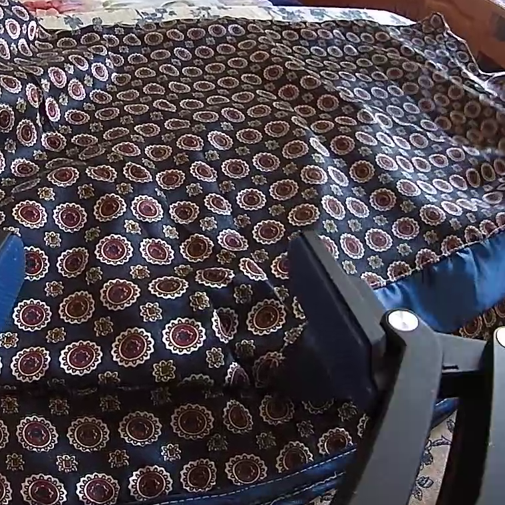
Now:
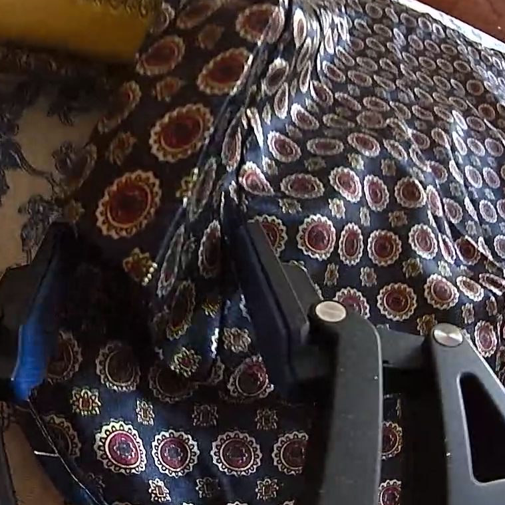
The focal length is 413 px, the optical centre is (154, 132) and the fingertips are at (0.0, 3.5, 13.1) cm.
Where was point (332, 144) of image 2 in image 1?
[31, 183]
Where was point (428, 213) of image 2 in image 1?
[128, 222]
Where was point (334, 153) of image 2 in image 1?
[26, 189]
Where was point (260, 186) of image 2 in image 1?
out of view
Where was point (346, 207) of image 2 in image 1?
[22, 233]
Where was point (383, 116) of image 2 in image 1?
[113, 143]
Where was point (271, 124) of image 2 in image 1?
out of view
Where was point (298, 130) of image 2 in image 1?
[14, 179]
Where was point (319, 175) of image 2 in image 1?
[5, 209]
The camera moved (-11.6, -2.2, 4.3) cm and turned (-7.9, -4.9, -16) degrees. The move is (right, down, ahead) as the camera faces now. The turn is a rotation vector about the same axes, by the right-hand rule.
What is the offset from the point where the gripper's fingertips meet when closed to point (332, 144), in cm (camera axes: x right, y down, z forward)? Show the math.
Match in image 1: (31, 183)
Lens distortion: large, but it mostly cancels out here
Without the rotation = (31, 183) rotated by (7.9, 4.9, 16) degrees = (67, 96)
Shift in x = 67 - 332 = -265 px
Pixels from centre = 67 - 154 = -87 px
Depth = (focal length · move right - pixels from centre · move ahead) / shift = (413 · (-11.6) - (-87) · 4.3) / (-265) = (-4790.8 - (-374.1)) / (-265) = -4416.7 / (-265) = 16.7 cm
Right of the camera ≈ 7.7 cm
Down from the camera ≈ 0.5 cm
From the fingertips = (right, down, depth) - fingertips = (7.7, 0.5, 16.7) - (0.0, 3.5, 13.1) = (7.7, -3.0, 3.6) cm
Would the fingertips close on that exact spot? no
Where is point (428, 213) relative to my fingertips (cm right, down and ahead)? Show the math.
Match in image 1: (128, 222)
Lens distortion: too large to triangulate
Depth ≈ 14.3 cm
Right of the camera ≈ 11.5 cm
Down from the camera ≈ 3.4 cm
From the fingertips = (right, down, depth) - fingertips = (11.5, 3.4, 14.3) - (0.0, 3.5, 13.1) = (11.5, -0.1, 1.2) cm
Would the fingertips close on that exact spot? no
